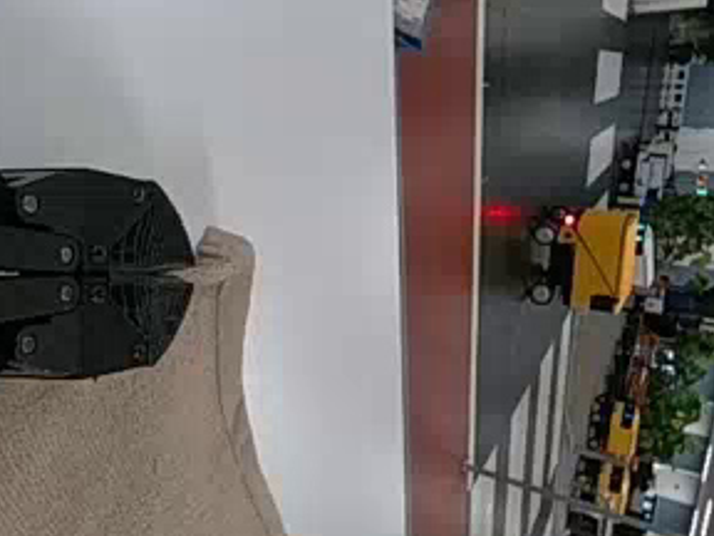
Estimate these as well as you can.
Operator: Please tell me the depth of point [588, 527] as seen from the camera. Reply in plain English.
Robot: Roughly 26.3 ft from the viewpoint.
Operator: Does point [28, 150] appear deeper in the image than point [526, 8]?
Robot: No
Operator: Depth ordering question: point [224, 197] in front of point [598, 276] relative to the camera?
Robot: Yes
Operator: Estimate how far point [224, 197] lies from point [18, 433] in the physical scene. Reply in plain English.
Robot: That's roughly 0.4 ft.
